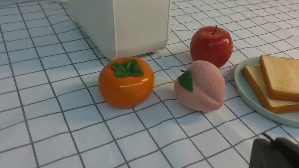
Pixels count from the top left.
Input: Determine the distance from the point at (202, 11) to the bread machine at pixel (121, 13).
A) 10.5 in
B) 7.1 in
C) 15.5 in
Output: C)
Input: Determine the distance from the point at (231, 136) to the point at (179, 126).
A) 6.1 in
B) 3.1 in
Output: B)
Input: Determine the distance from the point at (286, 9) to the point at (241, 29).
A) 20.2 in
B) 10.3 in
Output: B)
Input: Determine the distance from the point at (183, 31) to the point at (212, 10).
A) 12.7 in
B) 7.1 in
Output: B)
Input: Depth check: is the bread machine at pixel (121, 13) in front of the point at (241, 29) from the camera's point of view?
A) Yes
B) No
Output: A)
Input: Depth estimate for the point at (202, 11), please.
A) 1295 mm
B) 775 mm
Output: B)
